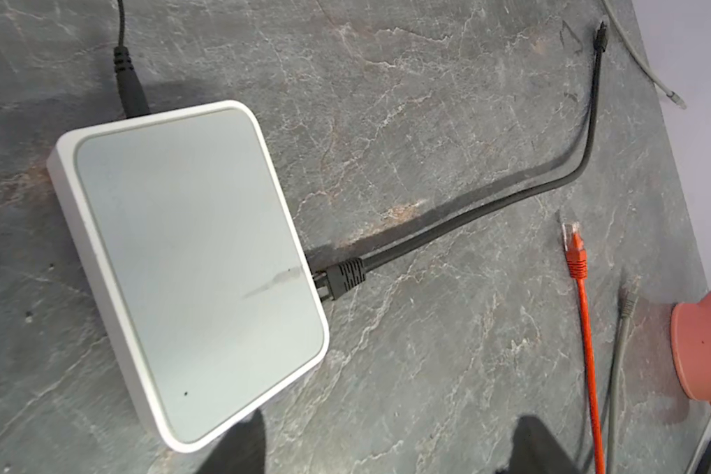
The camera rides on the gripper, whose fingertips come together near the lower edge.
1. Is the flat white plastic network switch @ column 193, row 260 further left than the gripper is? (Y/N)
Y
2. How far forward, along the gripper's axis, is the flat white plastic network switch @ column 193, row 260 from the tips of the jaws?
0.076 metres
